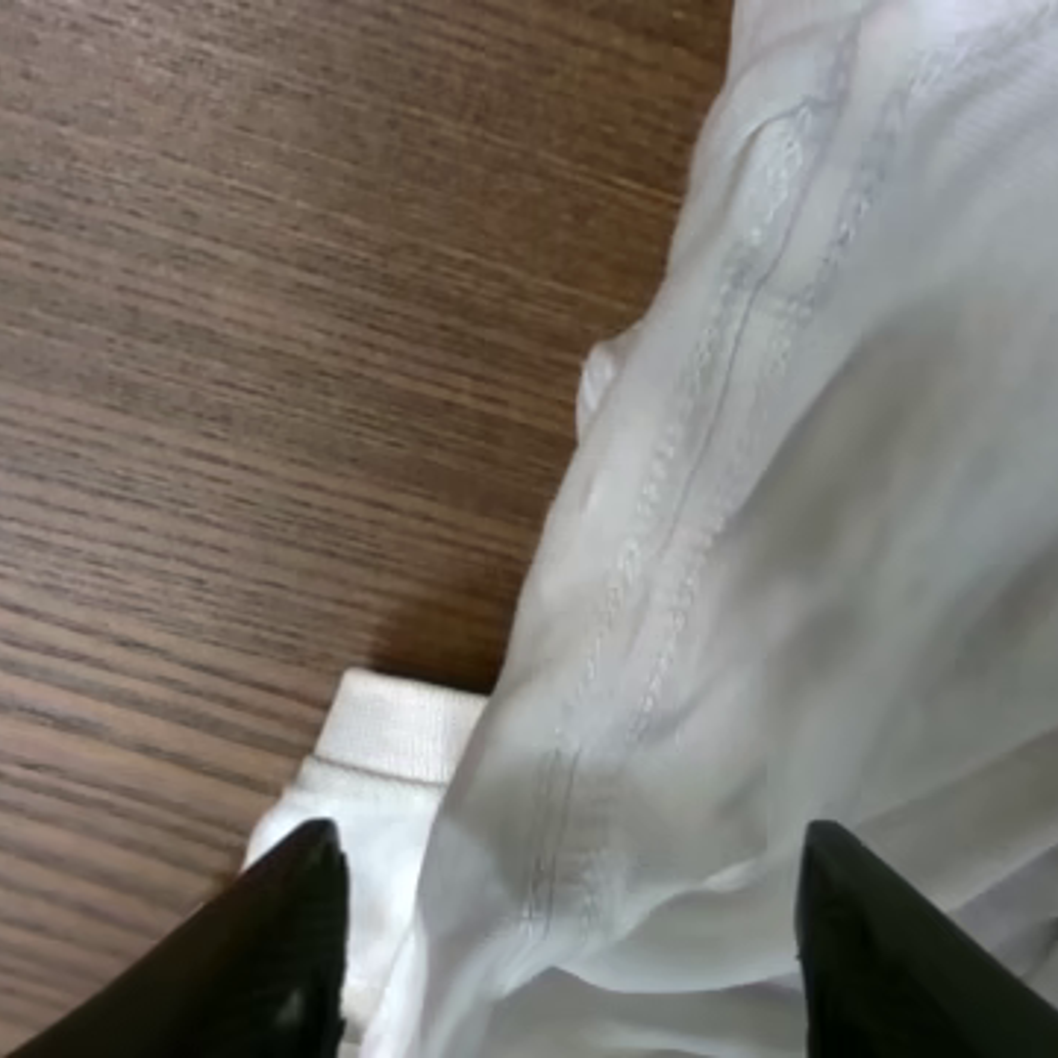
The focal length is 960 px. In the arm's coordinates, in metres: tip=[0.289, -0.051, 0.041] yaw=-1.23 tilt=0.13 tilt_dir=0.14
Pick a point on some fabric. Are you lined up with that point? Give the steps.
Fabric: at (1027, 586)
Going straight down, the gripper lands at: (566, 674)
Offset right in the picture ~ 0.067 m
Offset up in the picture ~ 0.011 m
Picture right, in the arm's axes = (cos(yaw), sin(yaw)) = (cos(-1.23), sin(-1.23)) = (0.334, -0.942)
Picture up, in the arm's axes = (-sin(yaw), cos(yaw)) = (0.942, 0.334)
Move = offset right * picture right + offset up * picture up = 0.067 * (0.334, -0.942) + 0.011 * (0.942, 0.334) = (0.033, -0.059) m
Target = tip + move = (0.289, -0.051) + (0.033, -0.059) = (0.322, -0.110) m
Length of the move = sqrt(0.033**2 + (-0.059)**2) = 0.068 m
Lined up (within 0.02 m)? 0.068 >= 0.02, so no
